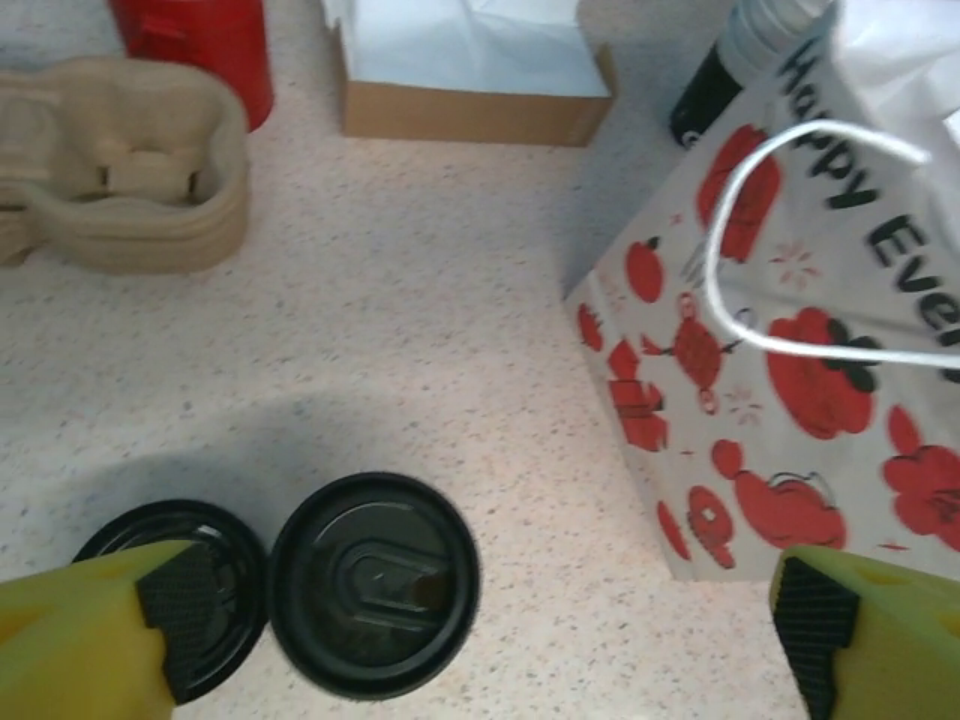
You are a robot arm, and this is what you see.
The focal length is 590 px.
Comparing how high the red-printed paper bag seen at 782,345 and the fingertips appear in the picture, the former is higher.
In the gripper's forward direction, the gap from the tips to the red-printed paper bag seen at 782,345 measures 11 centimeters.
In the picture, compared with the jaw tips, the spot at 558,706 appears lower.
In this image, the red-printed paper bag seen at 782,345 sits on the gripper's right.
